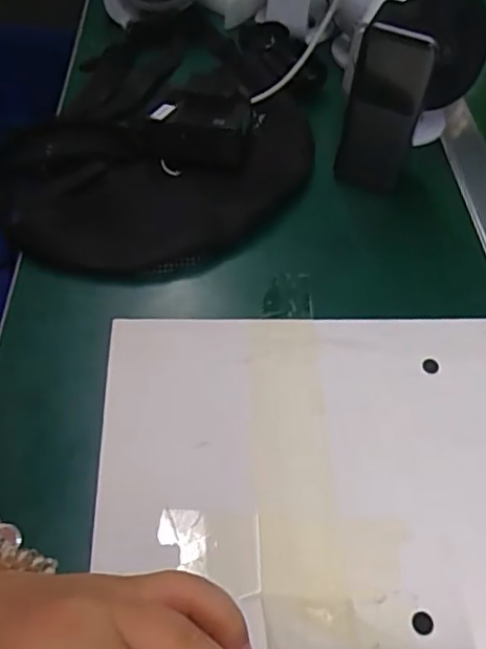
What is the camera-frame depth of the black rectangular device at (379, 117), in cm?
46.1
